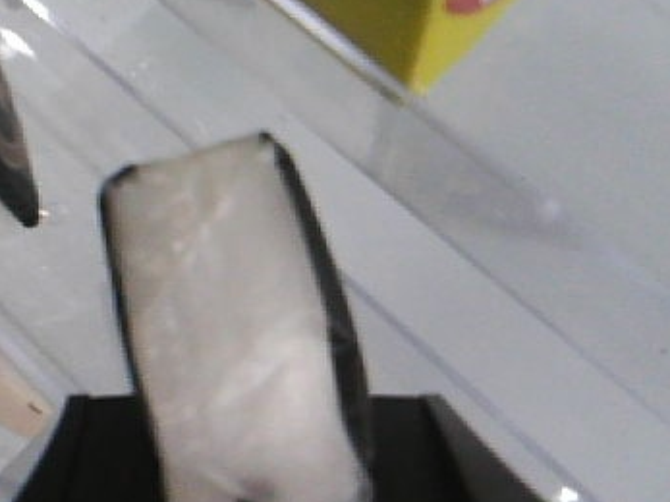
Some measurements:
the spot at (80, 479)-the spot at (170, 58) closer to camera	The spot at (80, 479).
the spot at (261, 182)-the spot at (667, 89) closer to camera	The spot at (261, 182).
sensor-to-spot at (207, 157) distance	9.5 centimetres.
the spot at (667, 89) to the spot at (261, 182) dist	24.4 centimetres.
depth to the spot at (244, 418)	8.7 centimetres.
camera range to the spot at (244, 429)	8.7 centimetres.
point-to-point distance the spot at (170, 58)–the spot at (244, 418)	22.8 centimetres.
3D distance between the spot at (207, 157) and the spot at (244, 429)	2.7 centimetres.
